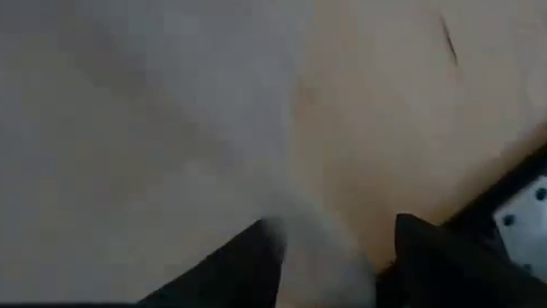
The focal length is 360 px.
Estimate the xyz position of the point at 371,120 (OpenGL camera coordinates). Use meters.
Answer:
(0.058, 0.019, -0.205)

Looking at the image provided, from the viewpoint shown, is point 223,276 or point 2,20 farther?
point 2,20

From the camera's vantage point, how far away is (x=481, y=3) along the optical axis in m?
0.202

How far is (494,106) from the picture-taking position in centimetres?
22.6

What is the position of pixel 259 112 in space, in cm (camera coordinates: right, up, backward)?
(-0.7, 2.2, -18.7)

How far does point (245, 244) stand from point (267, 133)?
0.378ft

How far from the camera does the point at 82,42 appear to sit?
159mm

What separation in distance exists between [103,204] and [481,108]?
0.229 meters

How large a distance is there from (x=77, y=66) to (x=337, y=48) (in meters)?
0.121

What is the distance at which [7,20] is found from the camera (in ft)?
0.495

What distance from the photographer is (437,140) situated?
0.726ft

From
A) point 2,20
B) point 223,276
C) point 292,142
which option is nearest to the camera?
point 223,276

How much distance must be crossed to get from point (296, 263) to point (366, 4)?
0.154m

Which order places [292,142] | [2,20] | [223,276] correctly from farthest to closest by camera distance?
[292,142] → [2,20] → [223,276]

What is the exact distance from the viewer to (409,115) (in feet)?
0.691

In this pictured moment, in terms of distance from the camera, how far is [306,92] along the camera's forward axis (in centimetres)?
19.0

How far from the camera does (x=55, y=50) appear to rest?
15.7cm

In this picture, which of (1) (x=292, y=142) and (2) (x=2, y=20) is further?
(1) (x=292, y=142)

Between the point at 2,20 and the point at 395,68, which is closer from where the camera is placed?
the point at 2,20

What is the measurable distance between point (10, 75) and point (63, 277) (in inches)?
3.87

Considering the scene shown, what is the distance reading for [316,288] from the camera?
23.0cm

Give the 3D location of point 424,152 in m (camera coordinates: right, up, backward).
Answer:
(0.097, 0.001, -0.222)

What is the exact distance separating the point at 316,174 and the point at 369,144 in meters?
0.037
